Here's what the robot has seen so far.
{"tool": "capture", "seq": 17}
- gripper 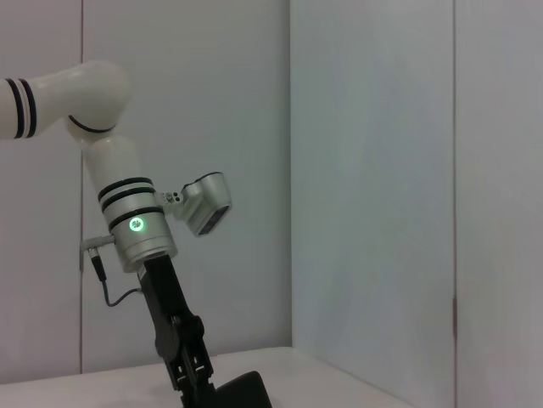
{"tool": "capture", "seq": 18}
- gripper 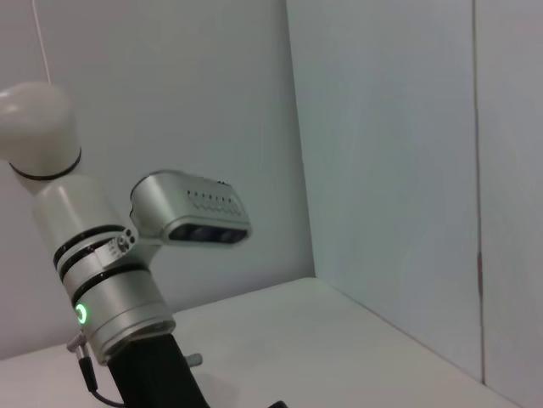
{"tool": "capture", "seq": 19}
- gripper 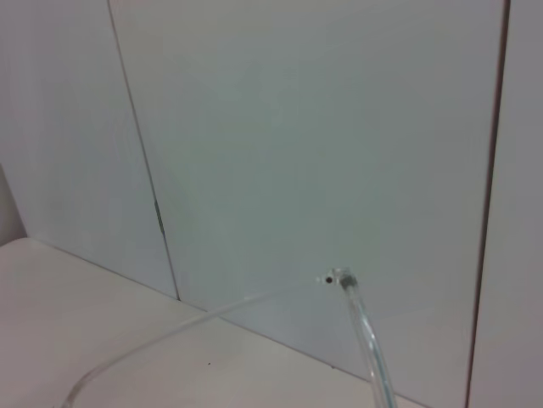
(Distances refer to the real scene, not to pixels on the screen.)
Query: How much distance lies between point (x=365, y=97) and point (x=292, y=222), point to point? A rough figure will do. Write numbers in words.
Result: six inches
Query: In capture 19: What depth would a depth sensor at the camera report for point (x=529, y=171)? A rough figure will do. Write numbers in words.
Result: fourteen inches
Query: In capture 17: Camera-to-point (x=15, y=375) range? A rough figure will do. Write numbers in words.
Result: thirty-one inches
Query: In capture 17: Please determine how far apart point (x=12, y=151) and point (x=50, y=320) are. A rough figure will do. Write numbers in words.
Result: ten inches
